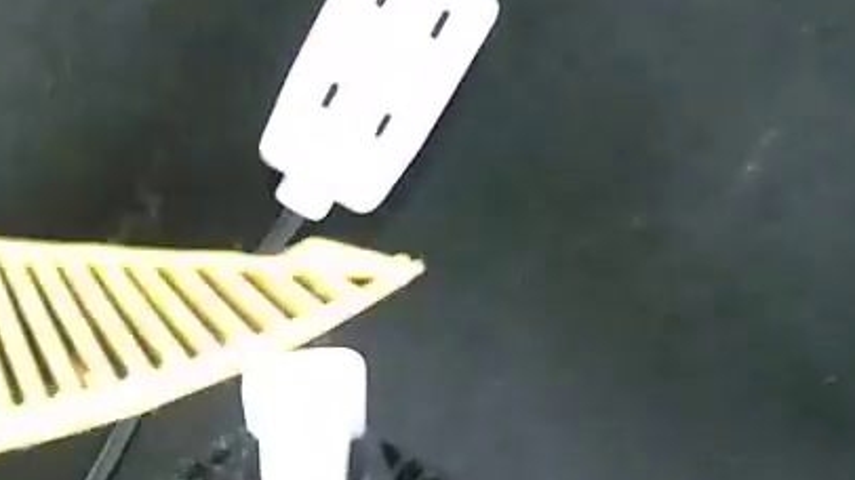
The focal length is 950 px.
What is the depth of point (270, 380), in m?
0.130
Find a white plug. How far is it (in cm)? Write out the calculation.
Position in the image: (403, 26)
Edge pixels: (303, 46), (435, 124)
Apparent size = sqrt((435 - 303)^2 + (124 - 46)^2) = 153 px
Real size: about 3.3 cm
Depth = focal length * real size / apparent size = 950 * 3.3 / 153 = 20.5 cm
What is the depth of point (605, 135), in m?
0.213
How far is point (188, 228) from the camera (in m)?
0.219
